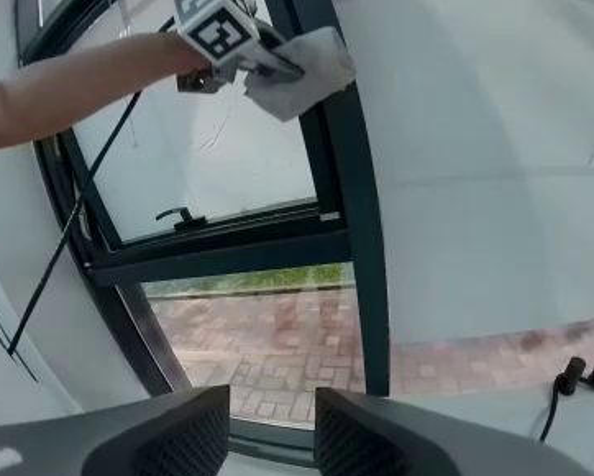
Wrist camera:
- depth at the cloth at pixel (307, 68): 32.7 cm
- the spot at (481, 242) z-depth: 42.8 cm
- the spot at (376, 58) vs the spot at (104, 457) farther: the spot at (376, 58)
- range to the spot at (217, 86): 33.4 cm
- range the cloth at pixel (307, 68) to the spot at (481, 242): 42.8 cm
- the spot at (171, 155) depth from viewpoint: 58.3 cm
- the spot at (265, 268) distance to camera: 47.9 cm
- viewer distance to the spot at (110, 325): 68.1 cm
